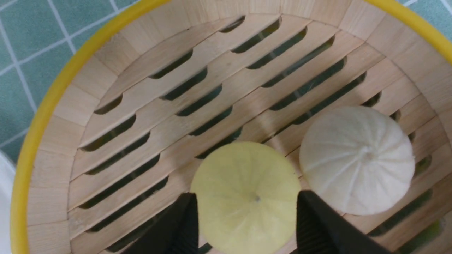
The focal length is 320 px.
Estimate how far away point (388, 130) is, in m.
0.14
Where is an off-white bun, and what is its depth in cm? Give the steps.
Position in the image: (356, 160)
Edge pixels: (316, 121), (401, 198)
Size in pixels = √((401 - 316)² + (198 - 121)²) = 115 px
True size ≈ 5.1 cm
Distance = focal length · true size / size in pixels = 320 · 5.1 / 115 = 14.2 cm
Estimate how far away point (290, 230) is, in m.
0.14
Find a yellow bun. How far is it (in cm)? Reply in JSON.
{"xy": [245, 197], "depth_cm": 13.9}
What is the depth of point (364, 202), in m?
0.14
